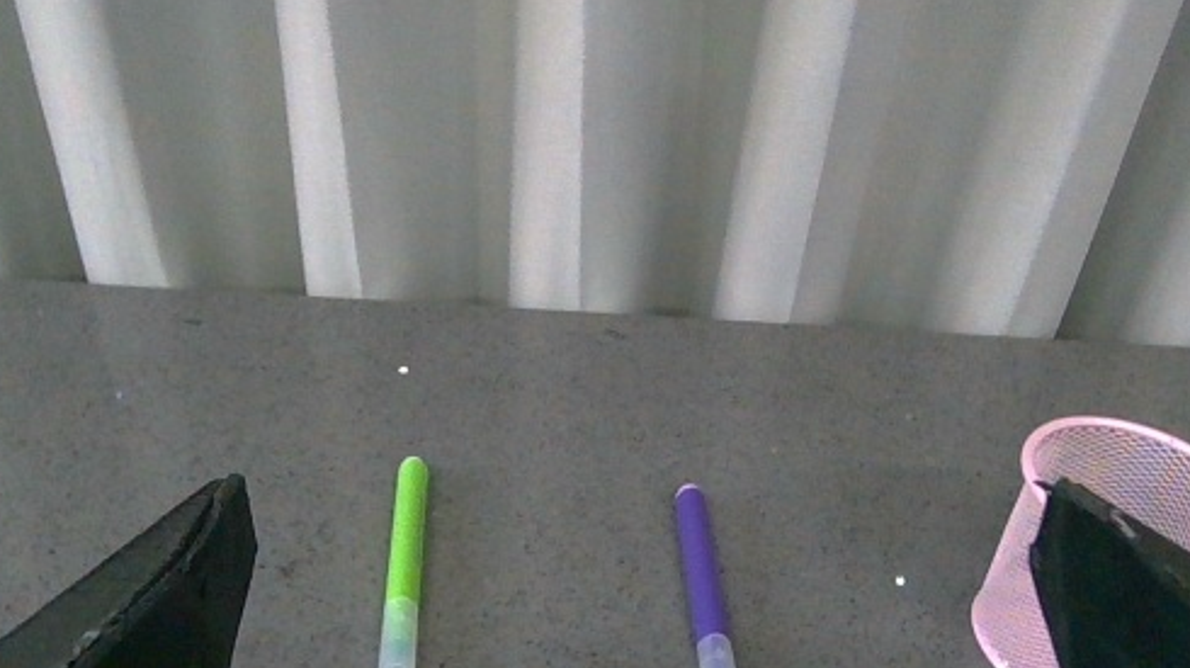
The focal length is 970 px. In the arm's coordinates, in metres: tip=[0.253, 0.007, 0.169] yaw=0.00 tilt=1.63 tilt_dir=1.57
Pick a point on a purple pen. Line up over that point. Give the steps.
Purple pen: pixel (705, 603)
Spot straight below the gripper: below the image
Gap right in the image ~ 0.071 m
Gap up in the image ~ 0.258 m
Image right, in the arm's axes = (cos(yaw), sin(yaw)) = (cos(0.00), sin(0.00)) = (1.000, 0.000)
Image up, in the arm's axes = (-sin(yaw), cos(yaw)) = (0.000, 1.000)
Move = gap right * image right + gap up * image up = 0.071 * (1.000, 0.000) + 0.258 * (0.000, 1.000) = (0.071, 0.258) m
Goal = tip + move = (0.253, 0.007) + (0.071, 0.258) = (0.324, 0.265) m
Distance to move = sqrt(0.071**2 + 0.258**2) = 0.268 m
Lined up before the move (within 0.02 m)? 0.268 >= 0.02, so no
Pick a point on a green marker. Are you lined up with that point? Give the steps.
Green marker: pixel (404, 557)
Spot straight below the gripper: below the image
Gap right in the image ~ -0.070 m
Gap up in the image ~ 0.278 m
Image right, in the arm's axes = (cos(yaw), sin(yaw)) = (cos(0.00), sin(0.00)) = (1.000, 0.000)
Image up, in the arm's axes = (-sin(yaw), cos(yaw)) = (0.000, 1.000)
Move = gap right * image right + gap up * image up = -0.070 * (1.000, 0.000) + 0.278 * (0.000, 1.000) = (-0.070, 0.278) m
Goal = tip + move = (0.253, 0.007) + (-0.070, 0.278) = (0.183, 0.285) m
Distance to move = sqrt((-0.070)**2 + 0.278**2) = 0.287 m
Lined up (within 0.02 m)? 0.287 >= 0.02, so no
